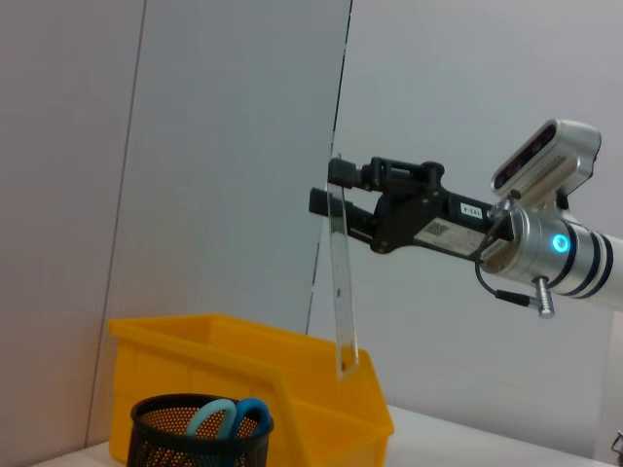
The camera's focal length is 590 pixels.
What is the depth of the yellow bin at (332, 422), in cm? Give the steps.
True size ≈ 23.0 cm
Opposite edges: (114, 391), (381, 391)
Size in the image = 381 - 114 = 267 px
Distance = focal length · true size / size in the image = 590 · 23.0 / 267 = 50.8 cm
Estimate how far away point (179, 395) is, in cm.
38.3
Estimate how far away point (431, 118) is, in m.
0.836
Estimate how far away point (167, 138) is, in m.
0.589
